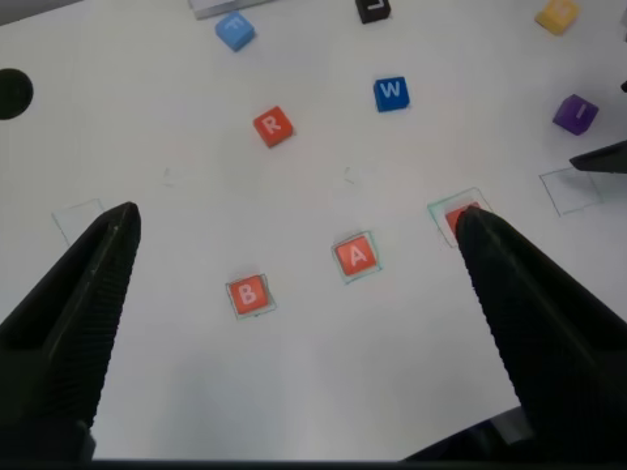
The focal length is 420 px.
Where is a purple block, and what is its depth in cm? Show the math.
Position in the image: (576, 112)
Opposite edges: (560, 106), (591, 123)
Span in pixels = √((591 - 560)² + (123 - 106)²) = 35 px
True span ≈ 3.5 cm
Distance from the camera = focal length · true span / span in pixels = 420 · 3.5 / 35 = 42.0 cm
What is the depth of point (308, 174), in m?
0.43
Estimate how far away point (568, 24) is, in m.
0.45
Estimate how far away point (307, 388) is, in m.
0.40
